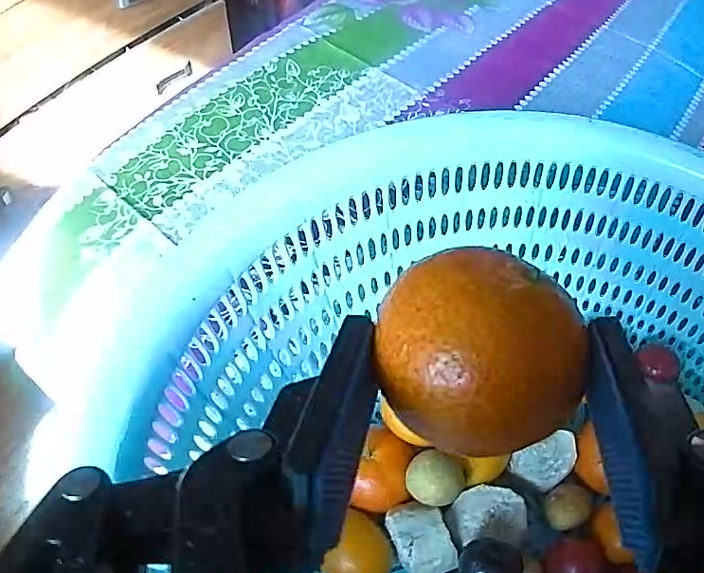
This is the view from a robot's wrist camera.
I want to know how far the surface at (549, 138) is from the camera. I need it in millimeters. 255
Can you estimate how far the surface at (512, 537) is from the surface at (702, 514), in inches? 7.1
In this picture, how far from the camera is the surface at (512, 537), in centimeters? 22.6
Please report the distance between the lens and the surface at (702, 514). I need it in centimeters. 6.3
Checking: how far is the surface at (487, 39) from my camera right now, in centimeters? 47.9
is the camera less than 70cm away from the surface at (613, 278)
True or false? true
